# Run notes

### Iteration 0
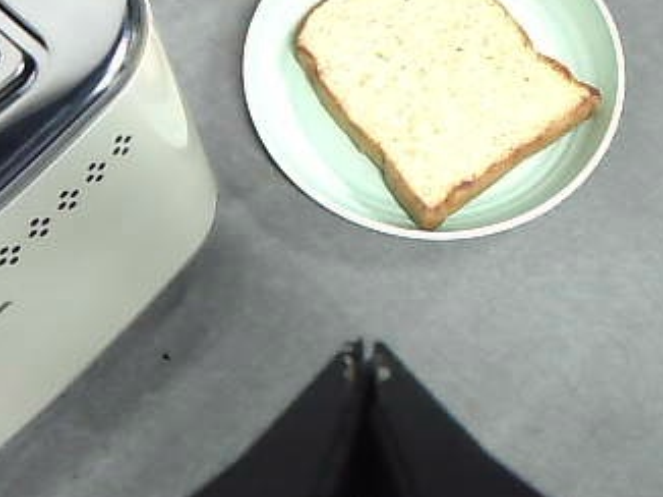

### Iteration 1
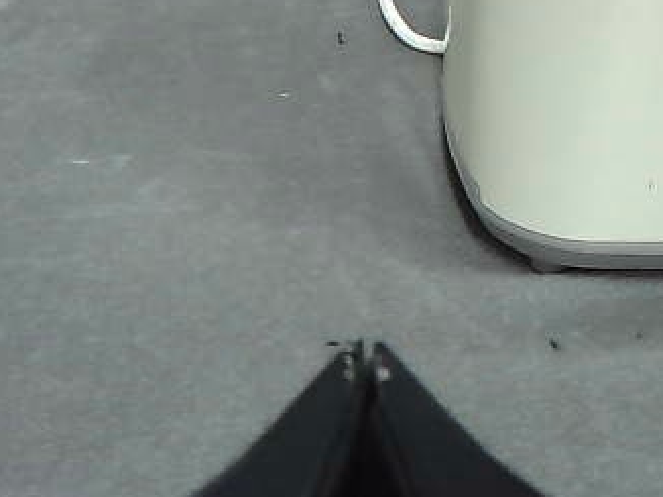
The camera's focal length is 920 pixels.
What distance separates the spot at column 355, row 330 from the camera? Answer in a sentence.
Relative to the camera, the spot at column 355, row 330 sits at a depth of 31.4 cm.
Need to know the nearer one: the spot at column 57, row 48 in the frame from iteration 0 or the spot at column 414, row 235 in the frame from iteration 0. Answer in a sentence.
In the depth comparison of the spot at column 57, row 48 in the frame from iteration 0 and the spot at column 414, row 235 in the frame from iteration 0, the closer one is the spot at column 57, row 48 in the frame from iteration 0.
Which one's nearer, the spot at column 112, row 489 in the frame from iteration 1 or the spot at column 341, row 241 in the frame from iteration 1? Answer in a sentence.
Between the spot at column 341, row 241 in the frame from iteration 1 and the spot at column 112, row 489 in the frame from iteration 1, the nearer to the camera turns out to be the spot at column 112, row 489 in the frame from iteration 1.
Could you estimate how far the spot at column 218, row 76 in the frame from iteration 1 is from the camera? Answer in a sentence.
The spot at column 218, row 76 in the frame from iteration 1 appears at a camera distance of 47.5 cm.
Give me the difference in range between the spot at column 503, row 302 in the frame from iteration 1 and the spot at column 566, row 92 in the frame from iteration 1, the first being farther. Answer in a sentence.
The spot at column 503, row 302 in the frame from iteration 1 is farther from the camera than the spot at column 566, row 92 in the frame from iteration 1 by 4.5 cm.
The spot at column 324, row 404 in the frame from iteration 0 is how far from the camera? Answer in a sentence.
The spot at column 324, row 404 in the frame from iteration 0 is at a depth of 11.0 cm.
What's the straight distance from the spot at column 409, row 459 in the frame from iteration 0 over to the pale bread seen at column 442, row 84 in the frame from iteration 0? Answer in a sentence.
The estimated distance from the pale bread seen at column 442, row 84 in the frame from iteration 0 to the spot at column 409, row 459 in the frame from iteration 0 is 40.6 cm.
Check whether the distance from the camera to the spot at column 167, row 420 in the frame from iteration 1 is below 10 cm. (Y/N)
N
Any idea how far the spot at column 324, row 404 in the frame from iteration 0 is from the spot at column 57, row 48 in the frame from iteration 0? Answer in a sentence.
In the real scene, the spot at column 324, row 404 in the frame from iteration 0 and the spot at column 57, row 48 in the frame from iteration 0 are separated by 23.1 cm, point to point.
